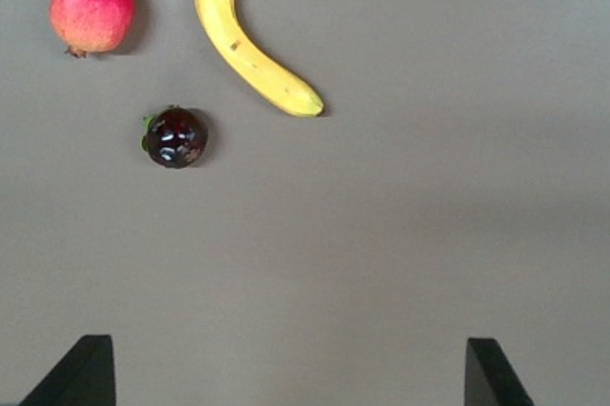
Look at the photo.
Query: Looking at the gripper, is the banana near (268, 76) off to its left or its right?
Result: left
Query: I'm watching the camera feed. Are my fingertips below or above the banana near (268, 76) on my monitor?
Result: below
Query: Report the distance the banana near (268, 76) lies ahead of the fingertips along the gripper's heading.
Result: 42.4 centimetres
